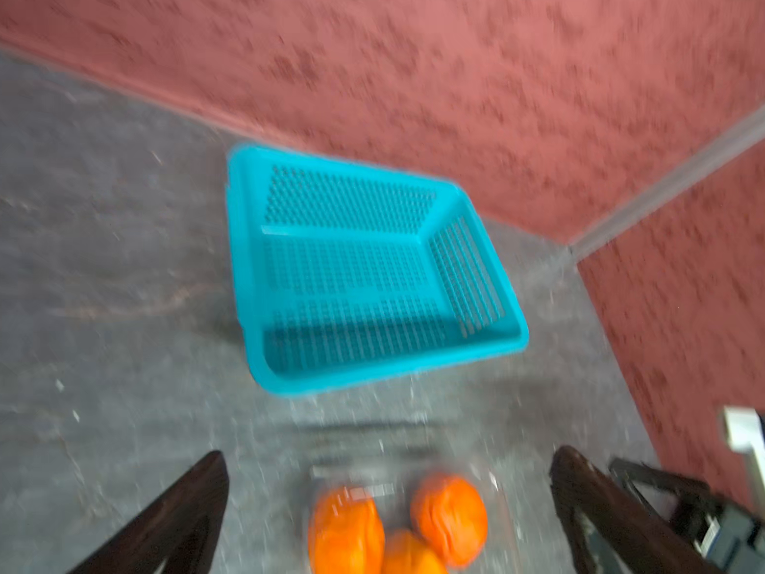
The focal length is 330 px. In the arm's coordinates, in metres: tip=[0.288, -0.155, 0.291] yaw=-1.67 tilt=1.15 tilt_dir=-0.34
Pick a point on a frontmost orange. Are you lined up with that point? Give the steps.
Frontmost orange: pixel (346, 530)
Where the gripper would land if it went straight down: (245, 509)
Error right in the image ≈ 0.073 m
Error up in the image ≈ -0.015 m
Image right, in the arm's axes = (cos(yaw), sin(yaw)) = (cos(-1.67), sin(-1.67)) = (-0.099, -0.995)
Image up, in the arm's axes = (-sin(yaw), cos(yaw)) = (0.995, -0.099)
Move = error right × image right + error up × image up = 0.073 × (-0.099, -0.995) + (-0.015) × (0.995, -0.099) = (-0.022, -0.071) m
Target = tip + move = (0.288, -0.155) + (-0.022, -0.071) = (0.266, -0.226) m
Length of the move = √((-0.022)² + (-0.071)²) = 0.074 m
Lined up (within 0.02 m)? 0.074 ≥ 0.02, so no
